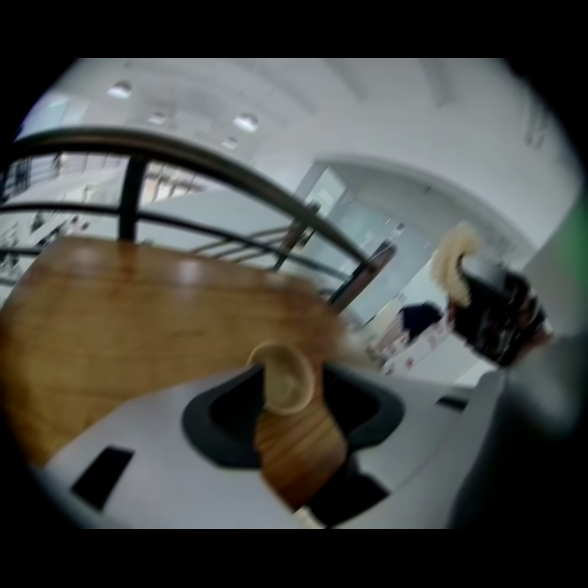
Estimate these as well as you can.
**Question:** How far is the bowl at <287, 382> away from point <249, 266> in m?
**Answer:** 0.40

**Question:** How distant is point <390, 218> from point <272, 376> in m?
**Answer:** 3.99

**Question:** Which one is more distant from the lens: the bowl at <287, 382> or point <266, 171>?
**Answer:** point <266, 171>

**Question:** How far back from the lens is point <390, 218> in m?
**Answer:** 2.71

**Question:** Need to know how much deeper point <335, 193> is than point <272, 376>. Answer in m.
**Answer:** 3.06

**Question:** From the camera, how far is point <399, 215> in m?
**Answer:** 2.49

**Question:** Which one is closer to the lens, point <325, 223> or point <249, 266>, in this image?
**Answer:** point <249, 266>

